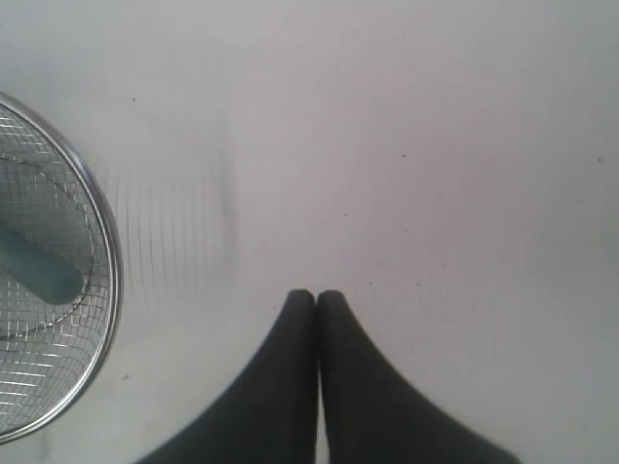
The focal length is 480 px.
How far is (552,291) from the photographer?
27.0cm

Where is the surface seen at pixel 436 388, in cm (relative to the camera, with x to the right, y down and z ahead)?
(7.4, 9.1, 28.6)

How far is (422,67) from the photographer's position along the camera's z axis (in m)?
0.259

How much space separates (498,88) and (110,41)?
221mm

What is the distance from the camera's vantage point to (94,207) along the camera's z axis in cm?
22.7

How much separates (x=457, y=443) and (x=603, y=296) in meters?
0.249

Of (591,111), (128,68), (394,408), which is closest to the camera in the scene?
(394,408)

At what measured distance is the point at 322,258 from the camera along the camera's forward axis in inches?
11.11

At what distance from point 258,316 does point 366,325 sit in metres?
0.064

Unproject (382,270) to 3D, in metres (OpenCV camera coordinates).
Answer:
(0.042, 0.022, 0.279)

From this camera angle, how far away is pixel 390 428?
66 mm

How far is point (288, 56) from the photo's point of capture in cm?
26.7

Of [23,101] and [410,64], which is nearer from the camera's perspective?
[410,64]

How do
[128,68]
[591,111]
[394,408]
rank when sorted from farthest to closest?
[128,68], [591,111], [394,408]

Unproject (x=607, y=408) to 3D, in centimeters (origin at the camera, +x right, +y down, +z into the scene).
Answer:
(16.7, 9.9, 27.6)

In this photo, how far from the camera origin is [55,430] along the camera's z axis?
32.1 cm

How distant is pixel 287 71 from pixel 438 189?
108 mm

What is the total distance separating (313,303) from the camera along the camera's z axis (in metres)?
0.109

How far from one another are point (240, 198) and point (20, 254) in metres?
0.128

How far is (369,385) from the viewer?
0.078 m

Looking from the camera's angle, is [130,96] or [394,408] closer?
[394,408]

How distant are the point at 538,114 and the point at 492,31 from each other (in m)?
0.050
